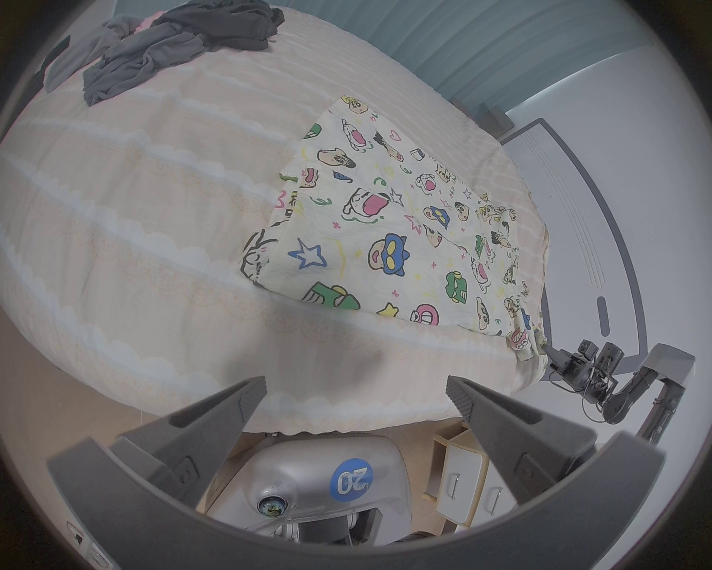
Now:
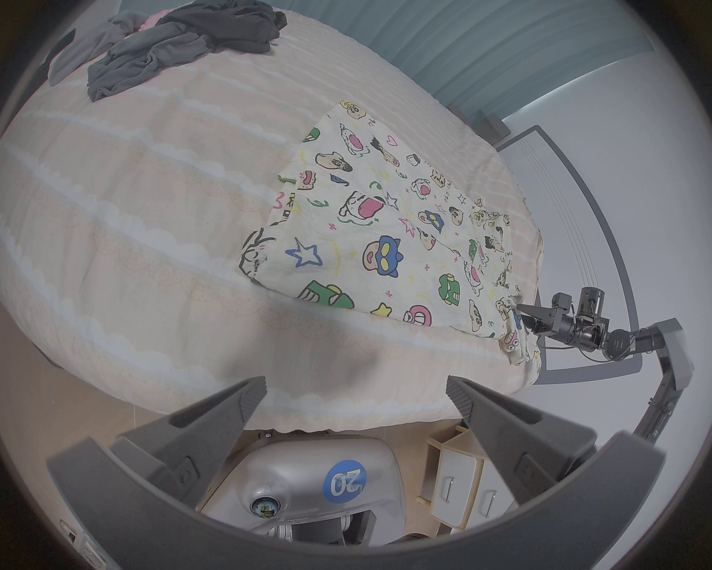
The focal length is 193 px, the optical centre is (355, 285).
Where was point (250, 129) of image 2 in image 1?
[250, 127]
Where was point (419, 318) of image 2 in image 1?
[426, 318]
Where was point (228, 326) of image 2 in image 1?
[231, 330]
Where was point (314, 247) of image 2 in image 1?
[317, 248]
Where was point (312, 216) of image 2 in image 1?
[315, 215]
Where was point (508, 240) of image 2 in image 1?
[514, 235]
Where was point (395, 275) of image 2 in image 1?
[401, 274]
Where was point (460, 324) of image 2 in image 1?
[467, 322]
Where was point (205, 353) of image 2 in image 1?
[209, 358]
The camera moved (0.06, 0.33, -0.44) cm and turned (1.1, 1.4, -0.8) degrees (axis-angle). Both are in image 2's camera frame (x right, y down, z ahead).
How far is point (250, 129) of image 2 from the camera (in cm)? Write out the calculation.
Match in image 1: (250, 127)
Lens distortion: too large to triangulate
Depth by eye: about 15.5 cm
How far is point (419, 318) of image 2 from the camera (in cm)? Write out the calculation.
Match in image 1: (426, 318)
Lens distortion: small
Without the rotation = (426, 318) rotated by (-1.1, -1.4, 0.8) degrees = (420, 322)
Parallax in y = 322 - 318 = 4 px, too small to triangulate
Depth by eye: about 20.6 cm
